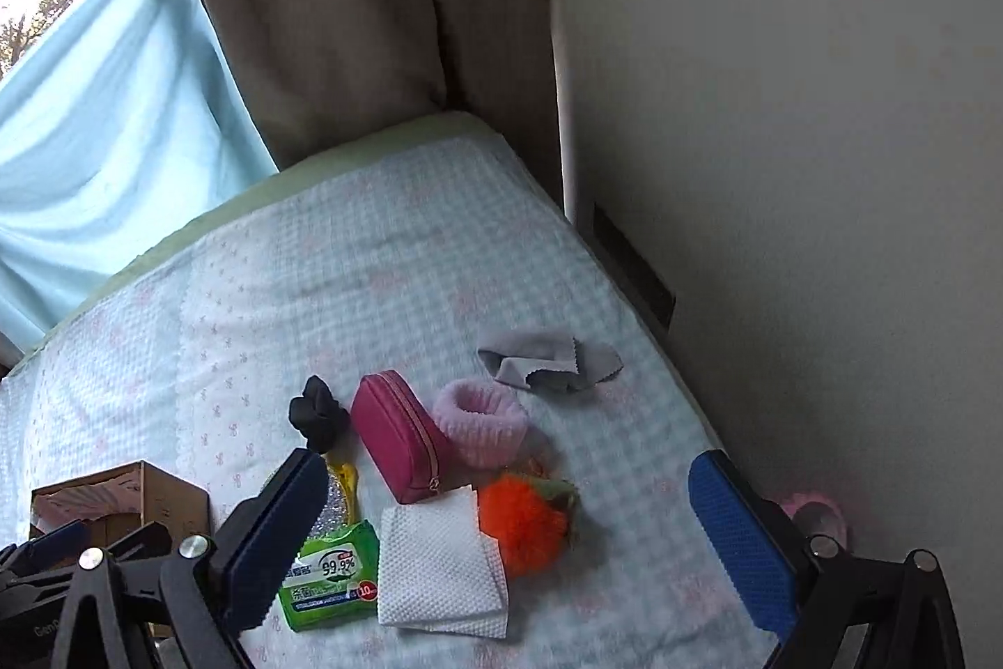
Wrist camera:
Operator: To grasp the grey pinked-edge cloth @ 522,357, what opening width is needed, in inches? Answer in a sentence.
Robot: The grey pinked-edge cloth @ 522,357 measures 2.1 inches across.
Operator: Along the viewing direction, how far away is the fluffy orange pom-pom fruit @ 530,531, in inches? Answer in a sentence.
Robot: From where the picture was taken, the fluffy orange pom-pom fruit @ 530,531 is about 10.6 inches away.
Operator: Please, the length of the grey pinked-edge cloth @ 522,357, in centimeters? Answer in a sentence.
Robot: The estimated length of the grey pinked-edge cloth @ 522,357 is 13.0 centimeters.
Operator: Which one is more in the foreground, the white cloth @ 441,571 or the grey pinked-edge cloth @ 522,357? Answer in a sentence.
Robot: Depth-wise, of the white cloth @ 441,571 and the grey pinked-edge cloth @ 522,357, the nearer is the white cloth.
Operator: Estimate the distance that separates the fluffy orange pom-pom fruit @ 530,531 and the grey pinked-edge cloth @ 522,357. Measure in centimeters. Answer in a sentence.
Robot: distance from the fluffy orange pom-pom fruit @ 530,531 to the grey pinked-edge cloth @ 522,357 is roughly 15.3 centimeters
